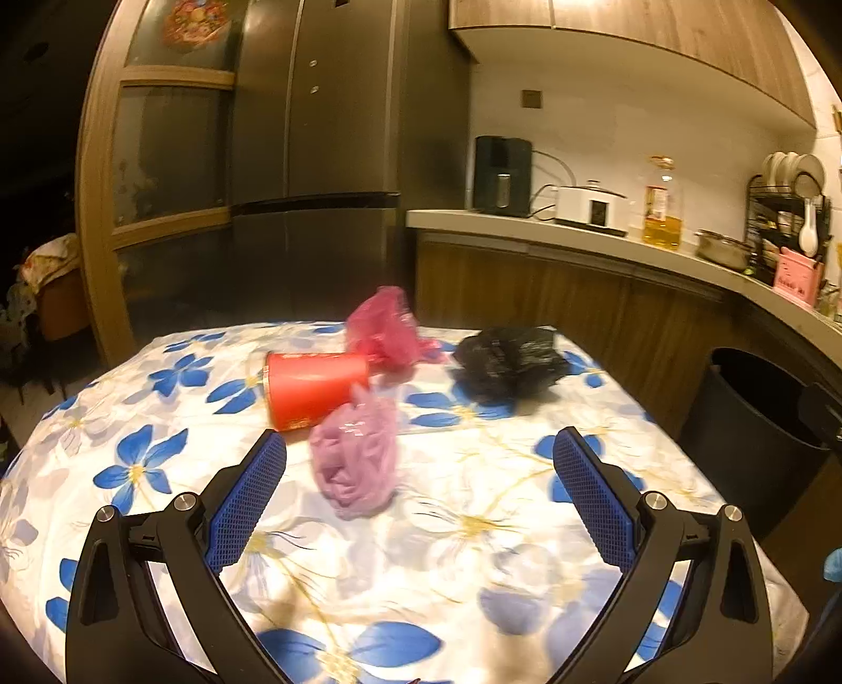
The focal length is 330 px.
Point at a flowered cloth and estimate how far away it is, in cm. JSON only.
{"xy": [478, 578], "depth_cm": 14.8}
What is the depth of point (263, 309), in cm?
111.0
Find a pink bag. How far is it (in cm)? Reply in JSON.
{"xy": [381, 331], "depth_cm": 31.9}
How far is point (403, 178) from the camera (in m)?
0.82
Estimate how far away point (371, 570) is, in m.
0.15
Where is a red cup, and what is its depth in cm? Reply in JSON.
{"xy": [305, 385], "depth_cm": 23.6}
